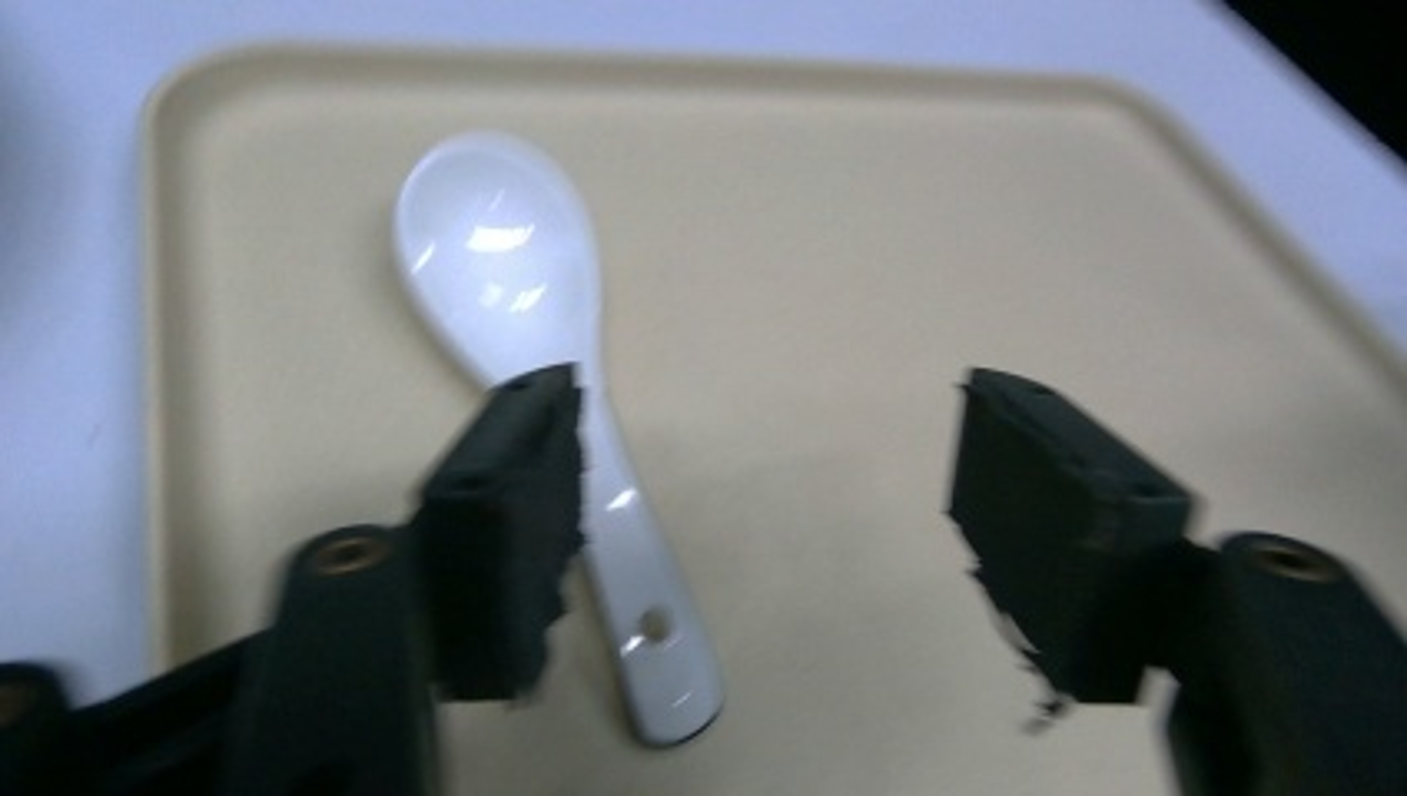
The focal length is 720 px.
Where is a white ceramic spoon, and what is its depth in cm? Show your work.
Location: (502, 247)
Opposite edges: (442, 142), (719, 697)
Size in pixels = √((719 − 442)² + (697 − 142)²) = 620 px
Actual size ≈ 13.5 cm
Depth = focal length × actual size / size in pixels = 720 × 13.5 / 620 = 15.7 cm
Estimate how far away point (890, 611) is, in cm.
16.0
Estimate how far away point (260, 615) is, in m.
0.125
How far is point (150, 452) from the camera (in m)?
0.125
